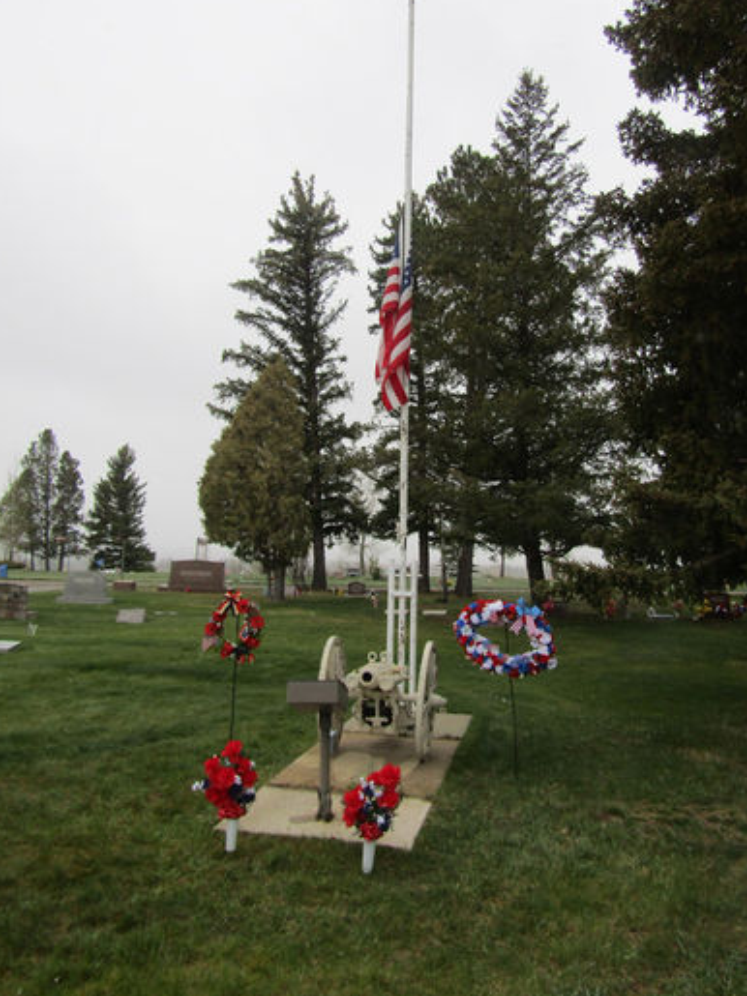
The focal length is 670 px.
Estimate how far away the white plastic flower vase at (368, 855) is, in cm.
452.7
